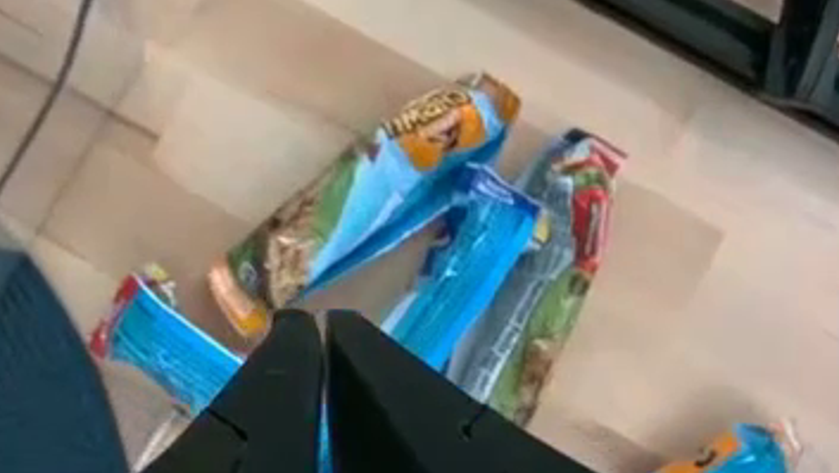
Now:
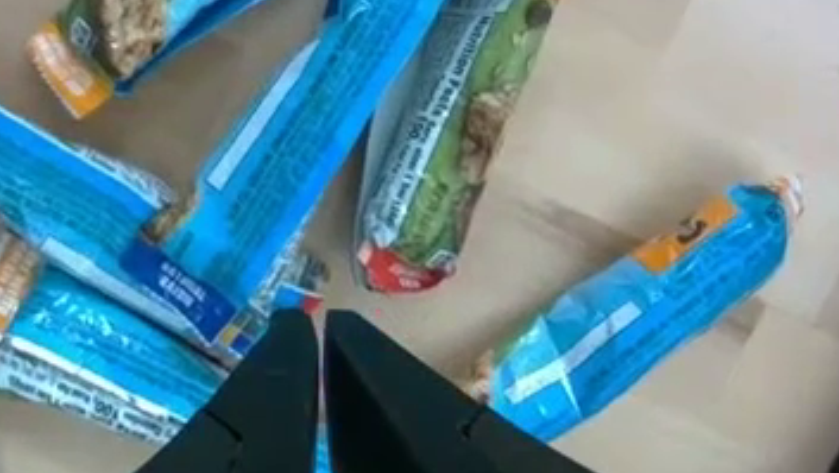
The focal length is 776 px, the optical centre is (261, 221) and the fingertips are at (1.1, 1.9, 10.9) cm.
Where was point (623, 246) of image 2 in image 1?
[654, 463]
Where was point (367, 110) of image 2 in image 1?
[450, 344]
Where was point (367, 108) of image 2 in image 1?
[450, 343]
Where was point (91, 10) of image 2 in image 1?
[257, 259]
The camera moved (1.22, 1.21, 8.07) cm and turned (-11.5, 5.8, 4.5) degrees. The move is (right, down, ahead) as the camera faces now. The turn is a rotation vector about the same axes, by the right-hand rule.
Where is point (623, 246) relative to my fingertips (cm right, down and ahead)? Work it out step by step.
Match in image 1: (654, 463)
Lens distortion: small
Without the rotation = (654, 463) rotated by (11.5, -5.8, -4.5) degrees = (558, 268)
Parallax in x = 558 − 623 = -65 px
Pixels from centre = 558 − 261 = 297 px
Depth = (focal length × move right − pixels from centre × move ahead) ÷ parallax = (776 × 1.22 − 297 × 8.07) ÷ (-65) = (946.72 − 2396.79) ÷ (-65) = -1450.07 ÷ (-65) = 22.3 cm
Right of the camera = (x − centre x) × depth ÷ focal length = (623 − 261) × 22.3 ÷ 776 = 10.4 cm
Down from the camera = (y − centre y) × depth ÷ focal length = (246 − 221) × 22.3 ÷ 776 = 0.7 cm
Offset = (right, down, depth) − fingertips = (10.4, 0.7, 22.3) − (1.1, 1.9, 10.9) = (9.3, -1.2, 11.4) cm
Is that point where the fingertips would close? no
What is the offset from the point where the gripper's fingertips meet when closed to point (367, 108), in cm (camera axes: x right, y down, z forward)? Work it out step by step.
Match in image 1: (450, 343)
Lens distortion: small
Without the rotation = (450, 343) rotated by (11.5, -5.8, -4.5) degrees = (370, 174)
Parallax in y = 174 − 108 = 66 px
Pixels from centre = 174 − 221 = -47 px
Depth = (focal length × move down − pixels from centre × move ahead) ÷ parallax = (776 × 1.21 − (-47) × 8.07) ÷ 66 = (938.96 − (-379.29)) ÷ 66 = 1318.25 ÷ 66 = 20.0 cm
Right of the camera = (x − centre x) × depth ÷ focal length = (367 − 261) × 20.0 ÷ 776 = 2.7 cm
Down from the camera = (y − centre y) × depth ÷ focal length = (108 − 221) × 20.0 ÷ 776 = -2.9 cm
Offset = (right, down, depth) − fingertips = (2.7, -2.9, 20.0) − (1.1, 1.9, 10.9) = (1.6, -4.8, 9.1) cm
Is that point where the fingertips would close? no
